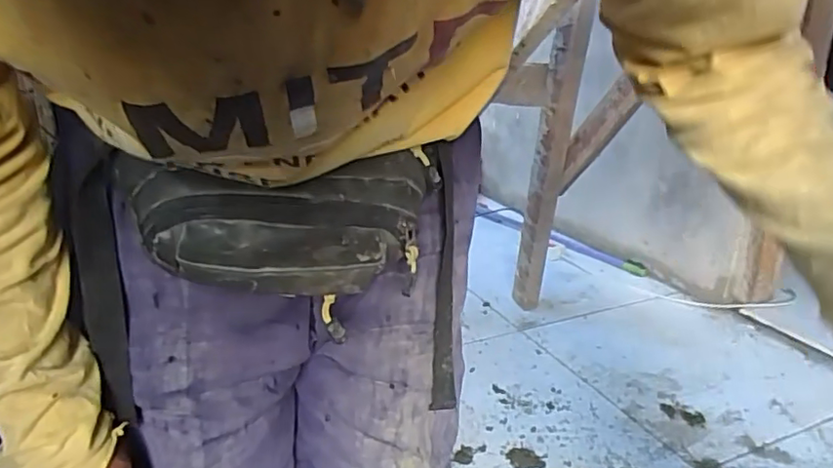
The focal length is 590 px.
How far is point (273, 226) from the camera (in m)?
0.364
